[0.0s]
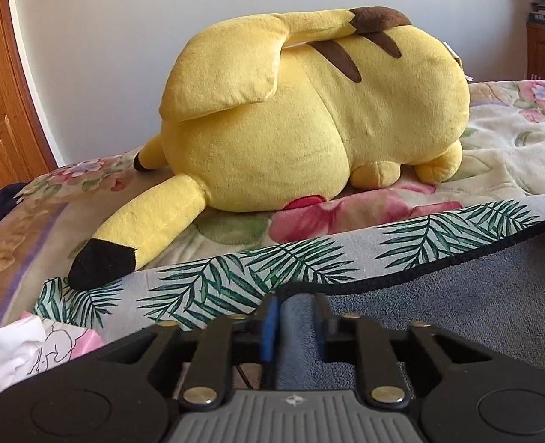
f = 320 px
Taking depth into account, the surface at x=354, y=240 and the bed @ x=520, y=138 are 15.8 inches apart.
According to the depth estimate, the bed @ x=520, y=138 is 15.6 inches from the camera.
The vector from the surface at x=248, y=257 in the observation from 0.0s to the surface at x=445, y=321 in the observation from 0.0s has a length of 6.2 inches.
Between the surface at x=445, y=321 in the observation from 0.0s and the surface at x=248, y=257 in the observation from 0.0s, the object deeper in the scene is the surface at x=248, y=257 in the observation from 0.0s.
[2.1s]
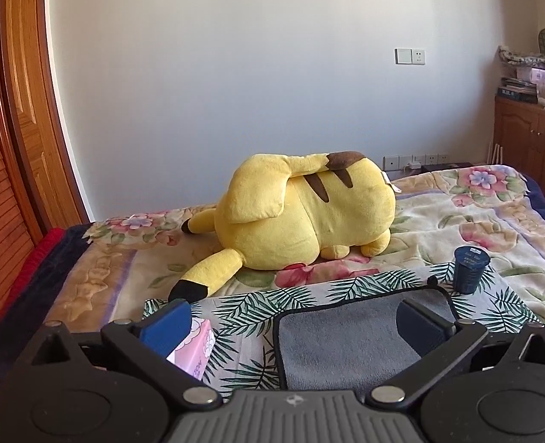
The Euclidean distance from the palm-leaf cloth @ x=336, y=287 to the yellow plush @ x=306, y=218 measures 5.8 inches.
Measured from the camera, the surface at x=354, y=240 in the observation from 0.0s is 9.9 inches away.
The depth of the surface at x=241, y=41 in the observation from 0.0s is 10.7 inches.
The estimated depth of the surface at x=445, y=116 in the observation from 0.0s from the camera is 11.9 inches.
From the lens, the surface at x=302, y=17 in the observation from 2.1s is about 49.2 inches away.
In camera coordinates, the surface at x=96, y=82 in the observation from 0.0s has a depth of 45.4 inches.
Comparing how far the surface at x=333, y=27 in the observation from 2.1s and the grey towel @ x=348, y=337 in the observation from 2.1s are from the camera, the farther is the surface at x=333, y=27 in the observation from 2.1s.
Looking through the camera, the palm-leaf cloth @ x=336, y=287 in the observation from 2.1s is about 21.1 inches away.
